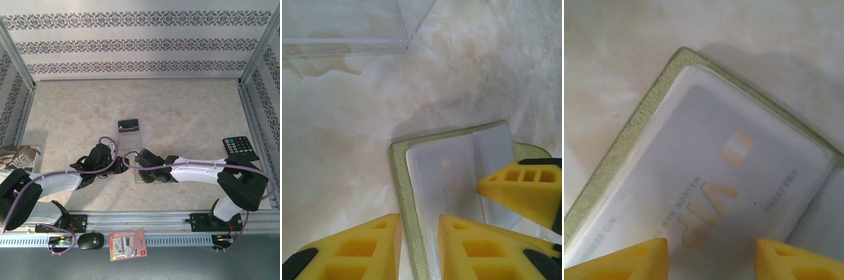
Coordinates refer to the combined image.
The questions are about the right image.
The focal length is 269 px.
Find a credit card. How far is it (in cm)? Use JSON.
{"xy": [718, 182], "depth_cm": 9.6}
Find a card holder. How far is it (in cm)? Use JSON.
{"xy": [602, 182], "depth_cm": 10.6}
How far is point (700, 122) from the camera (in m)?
0.097
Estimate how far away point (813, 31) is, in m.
0.108
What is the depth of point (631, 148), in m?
0.106
